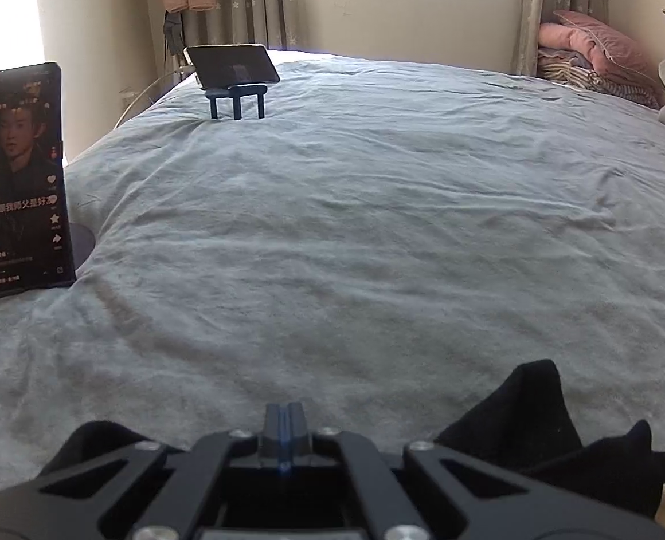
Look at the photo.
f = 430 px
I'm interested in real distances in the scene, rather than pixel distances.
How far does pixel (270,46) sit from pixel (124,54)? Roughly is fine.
About 75 centimeters.

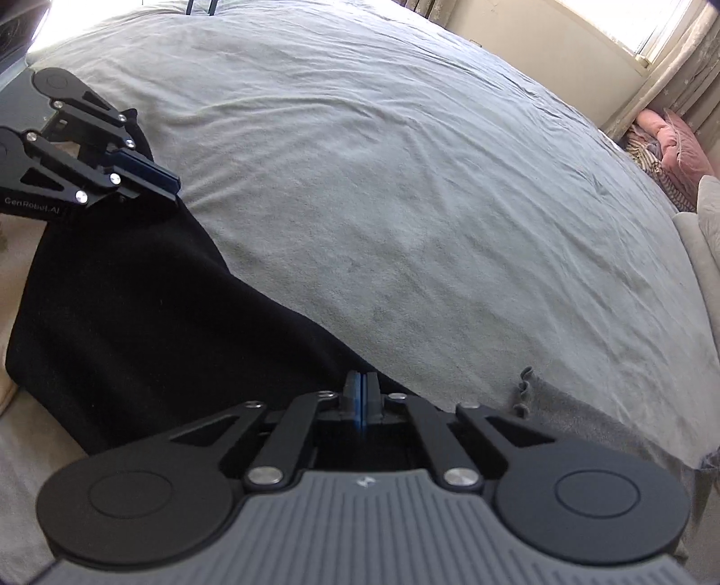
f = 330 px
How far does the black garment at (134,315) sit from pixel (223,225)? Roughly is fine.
About 8 centimeters.

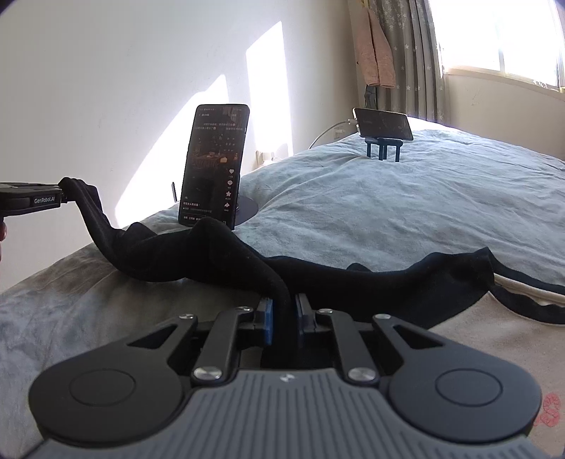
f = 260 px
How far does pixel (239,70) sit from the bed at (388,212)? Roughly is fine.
About 117 centimeters.

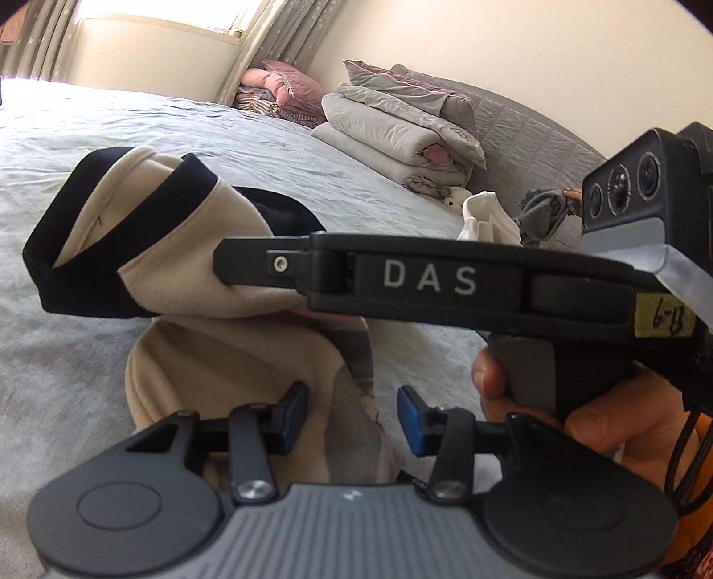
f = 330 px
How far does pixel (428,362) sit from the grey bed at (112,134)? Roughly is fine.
About 63 centimeters.

